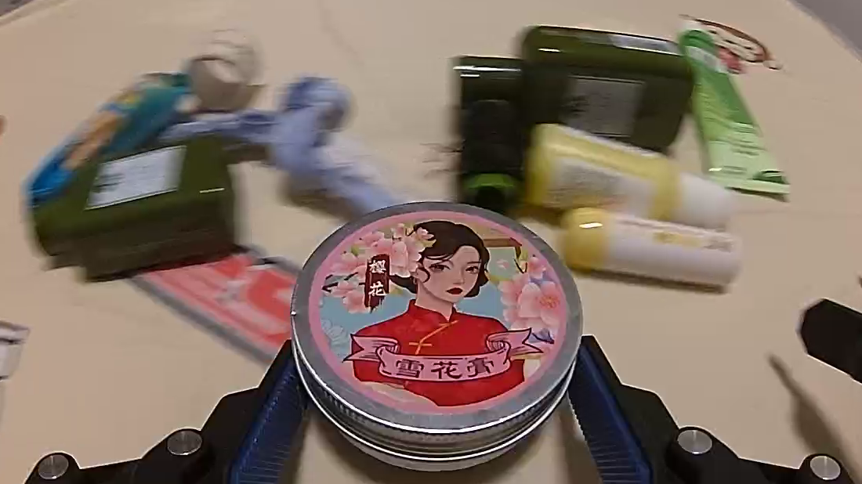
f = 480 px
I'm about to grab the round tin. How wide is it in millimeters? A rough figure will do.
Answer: 62
